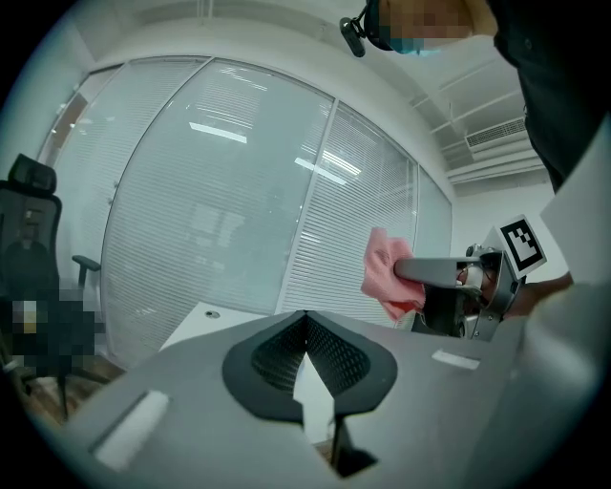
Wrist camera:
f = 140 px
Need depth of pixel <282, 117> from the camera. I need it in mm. 745 mm
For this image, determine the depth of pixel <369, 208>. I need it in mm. 985 mm
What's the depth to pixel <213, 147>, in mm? 615 mm
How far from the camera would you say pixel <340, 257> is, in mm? 888 mm
